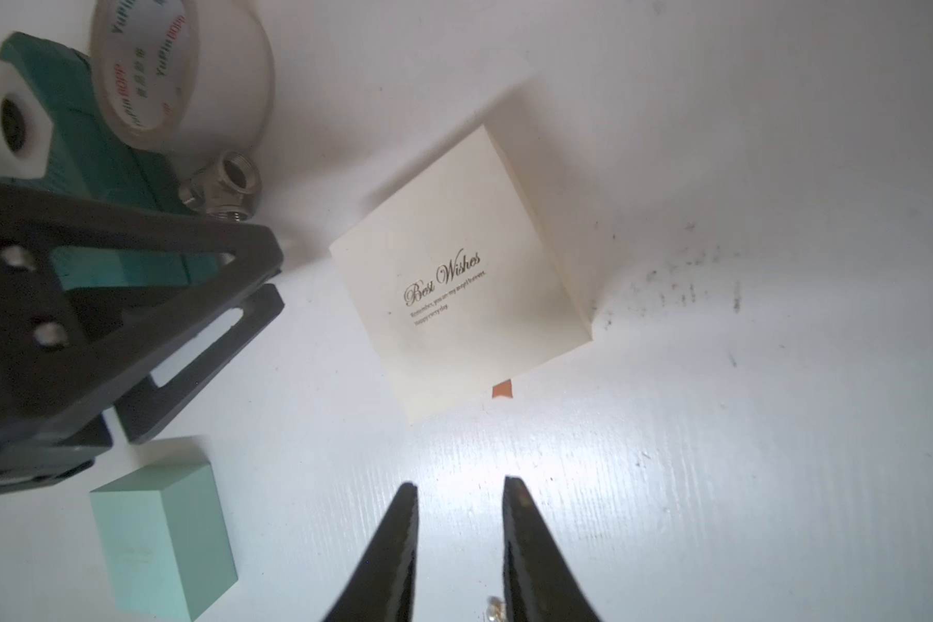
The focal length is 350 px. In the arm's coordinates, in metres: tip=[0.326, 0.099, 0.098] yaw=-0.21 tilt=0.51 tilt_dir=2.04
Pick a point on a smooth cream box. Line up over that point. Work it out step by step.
Smooth cream box: at (469, 312)
Going straight down, the gripper lands at: (506, 402)
Offset right in the picture ≈ -0.010 m
Offset up in the picture ≈ 0.045 m
Picture right, in the arm's axes = (cos(yaw), sin(yaw)) = (cos(-0.21), sin(-0.21)) = (0.978, -0.208)
Picture up, in the arm's axes = (-sin(yaw), cos(yaw)) = (0.208, 0.978)
Move = offset right * picture right + offset up * picture up = -0.010 * (0.978, -0.208) + 0.045 * (0.208, 0.978) = (0.000, 0.046) m
New position = tip + move = (0.326, 0.099) + (0.000, 0.046) = (0.326, 0.145) m
Length of the move = sqrt(0.000^2 + 0.046^2) = 0.046 m
Lined up to begin with (within 0.02 m)? 0.046 >= 0.02, so no
